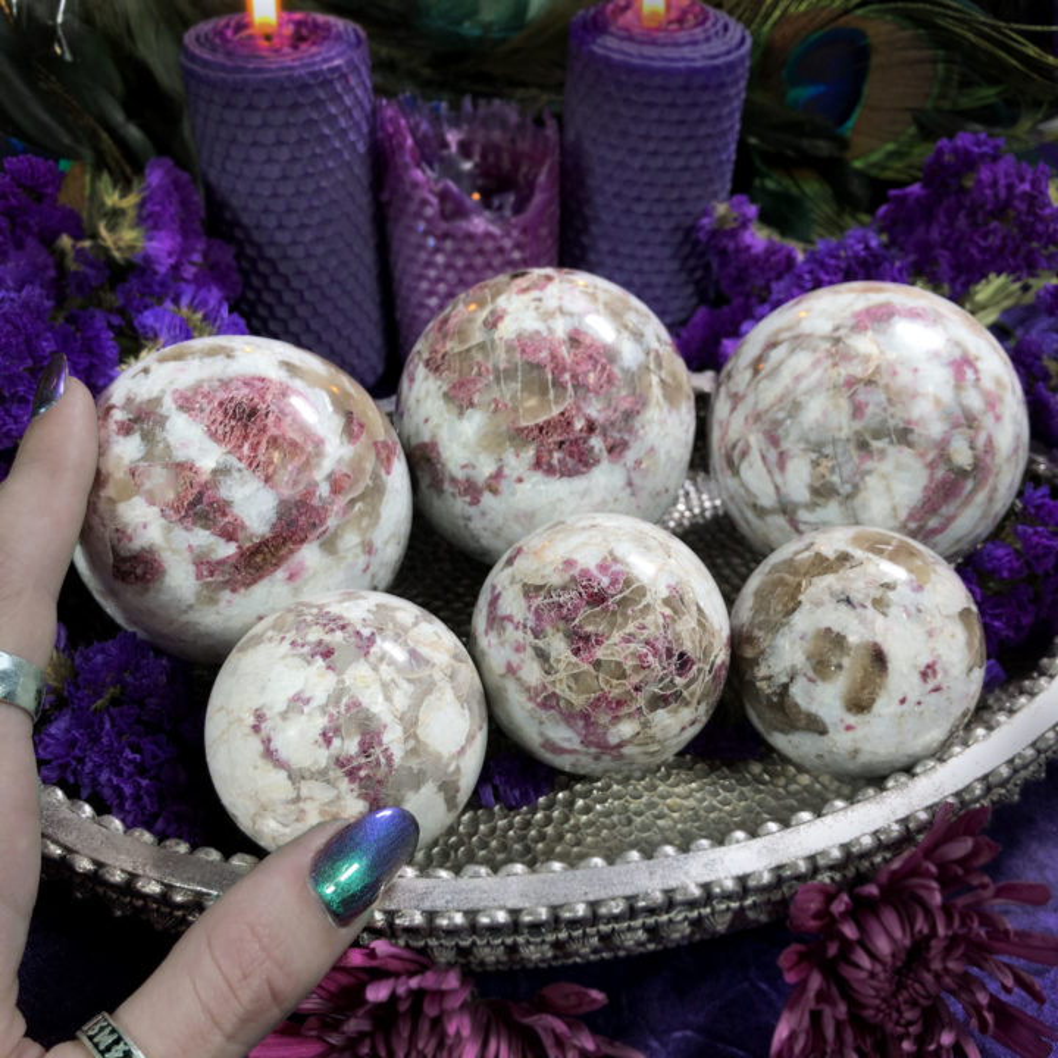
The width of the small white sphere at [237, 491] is 6.5 centimeters.
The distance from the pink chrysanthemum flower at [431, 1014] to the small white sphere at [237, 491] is 10.1 centimeters.
